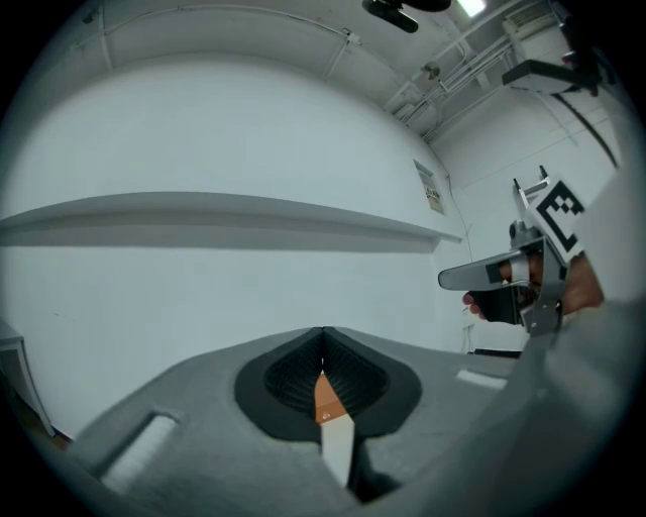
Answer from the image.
Is pixel (306, 217) out past 120 cm from the camera? Write 1 for yes and 0 for no.
0
Distance of pixel (357, 198) from camera < 30 cm? Write 1 for yes and 0 for no.
0
What distance is pixel (402, 220) from the camera at?
78.7 cm.
Need to know the nearer one: pixel (366, 310) or pixel (426, 153).
Pixel (366, 310).
distance from camera to pixel (207, 276)?
47.9 cm.
Give me the range from the camera to pixel (283, 256).
62.1 cm.
Find the real distance, not the image one, between pixel (207, 276) and pixel (426, 153).
230.2 cm.
